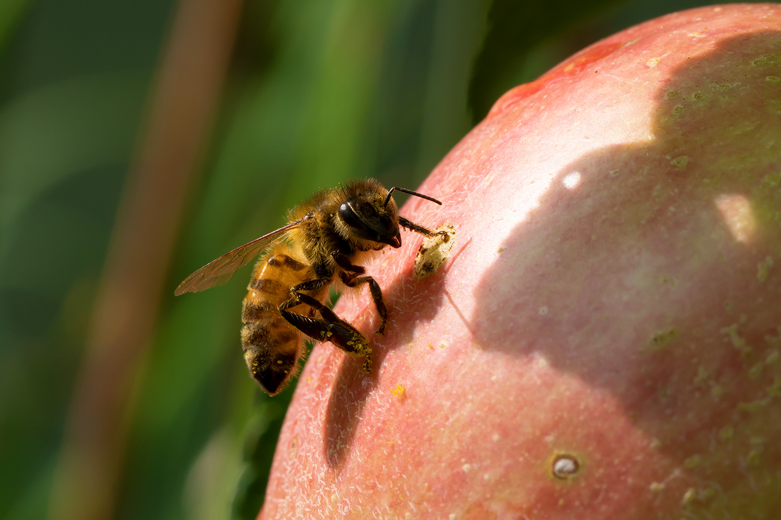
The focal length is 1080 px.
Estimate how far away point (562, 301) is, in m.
0.043
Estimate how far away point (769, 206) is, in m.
0.042
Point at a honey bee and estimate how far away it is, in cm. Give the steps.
Position in the image: (310, 276)
Endpoints: (244, 359), (392, 188)
Size in the image = √((392 − 244)² + (359 − 188)²) = 226 px
Real size ≈ 1.2 cm
Distance = focal length × real size ÷ size in the image = 1080 × 1.2 ÷ 226 = 5.7 cm
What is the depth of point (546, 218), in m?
0.045
